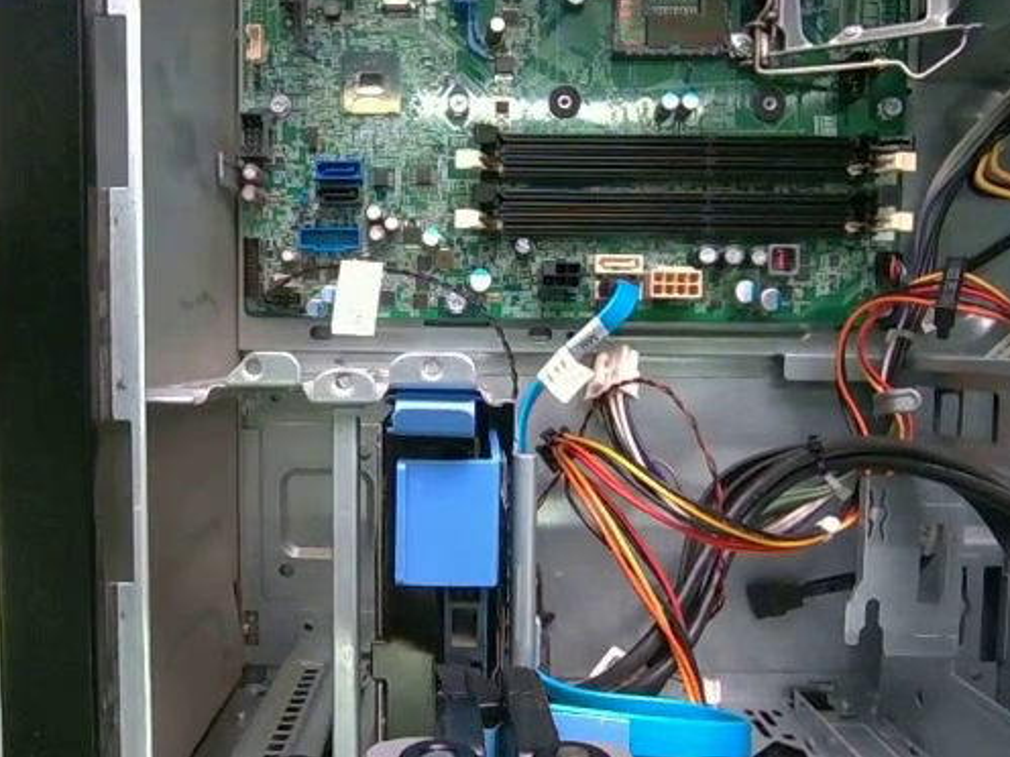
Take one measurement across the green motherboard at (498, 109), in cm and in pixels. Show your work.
True size ≈ 24.0 cm
Edge pixels: (245, 109), (905, 109)
Apparent size = 905 − 245 = 660 px
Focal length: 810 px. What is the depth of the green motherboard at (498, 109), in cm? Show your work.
Distance from the camera = focal length × true size ÷ apparent size = 810 × 24.0 ÷ 660 = 29.5 cm
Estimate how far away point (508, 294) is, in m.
0.300
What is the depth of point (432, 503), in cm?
16.4
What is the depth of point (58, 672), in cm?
15.2
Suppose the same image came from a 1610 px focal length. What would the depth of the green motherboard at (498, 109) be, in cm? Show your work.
Distance from the camera = focal length × true size ÷ apparent size = 1610 × 24.0 ÷ 660 = 58.5 cm
